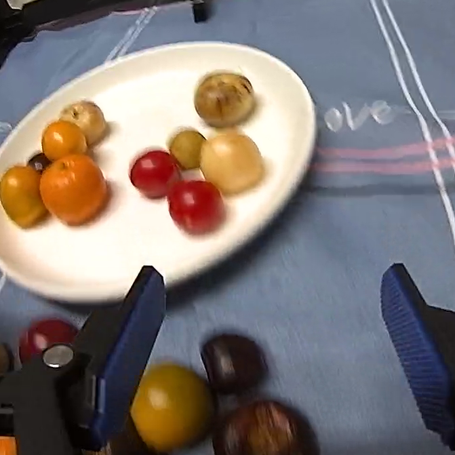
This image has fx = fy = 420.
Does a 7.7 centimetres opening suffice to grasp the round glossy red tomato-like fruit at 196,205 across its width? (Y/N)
Y
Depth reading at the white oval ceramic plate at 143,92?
Around 35.8 centimetres.
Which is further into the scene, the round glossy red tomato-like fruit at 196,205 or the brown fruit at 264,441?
I'd go with the round glossy red tomato-like fruit.
